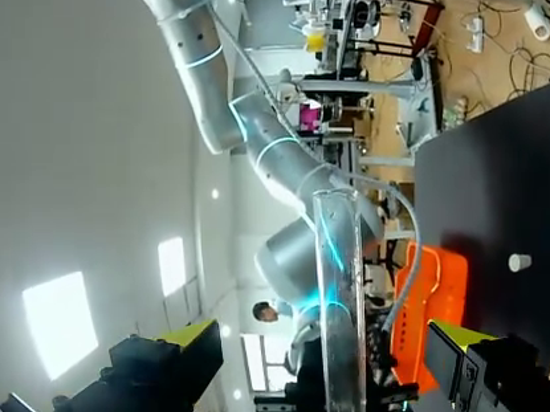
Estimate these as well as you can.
**which one is more distant pixel [304, 130] or pixel [388, 202]
(a) pixel [304, 130]
(b) pixel [388, 202]**
a

**which one is more distant pixel [240, 228] or pixel [141, 228]
(a) pixel [141, 228]
(b) pixel [240, 228]**
b

**which one is more distant pixel [464, 3] or pixel [142, 110]
(a) pixel [464, 3]
(b) pixel [142, 110]**
b

**Distance of pixel [155, 255] from the lens?
(a) 15 feet
(b) 9 feet**
b

**Compute the norm of the vector from pixel [388, 202] to pixel [464, 3].
(a) 6 feet
(b) 4 feet
(c) 8 feet
(d) 3 feet**
a

**how far is pixel [141, 228] from pixel [304, 130] in real life
(a) 11 feet
(b) 25 feet**
a

